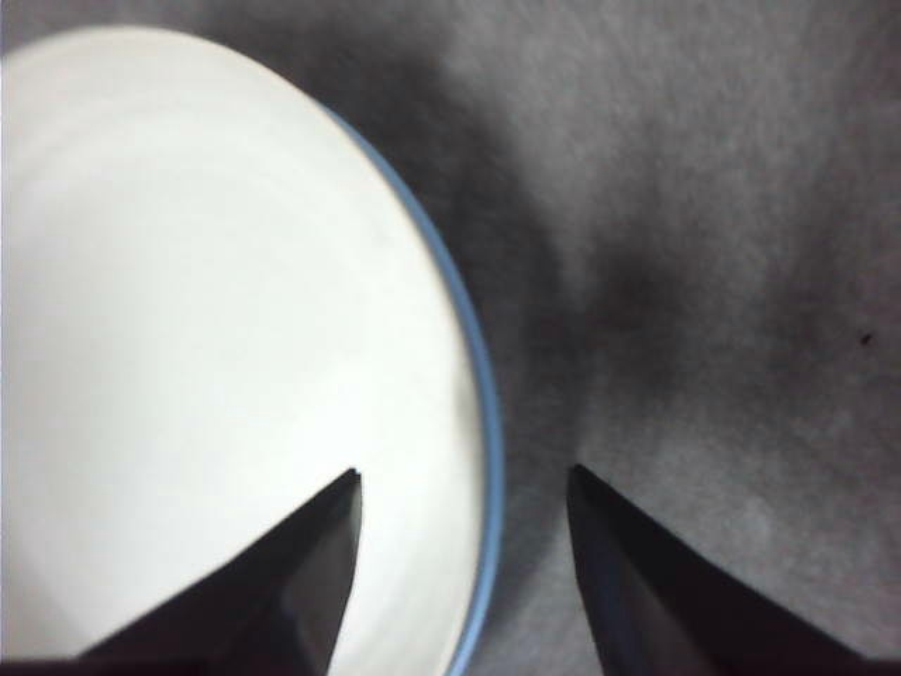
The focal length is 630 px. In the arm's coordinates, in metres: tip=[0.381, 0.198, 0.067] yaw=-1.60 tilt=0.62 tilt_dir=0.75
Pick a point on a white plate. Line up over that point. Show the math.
White plate: at (240, 323)
Going straight down, the gripper lands at: (488, 480)
Error right in the image ~ -0.081 m
Error up in the image ~ 0.036 m
Image right, in the arm's axes = (cos(yaw), sin(yaw)) = (cos(-1.60), sin(-1.60)) = (-0.029, -1.000)
Image up, in the arm's axes = (-sin(yaw), cos(yaw)) = (1.000, -0.029)
Move = error right * image right + error up * image up = -0.081 * (-0.029, -1.000) + 0.036 * (1.000, -0.029) = (0.038, 0.080) m
Target = tip + move = (0.381, 0.198) + (0.038, 0.080) = (0.419, 0.278) m
Length of the move = sqrt(0.038**2 + 0.080**2) = 0.089 m
Lined up to begin with (within 0.02 m)? 0.089 >= 0.02, so no
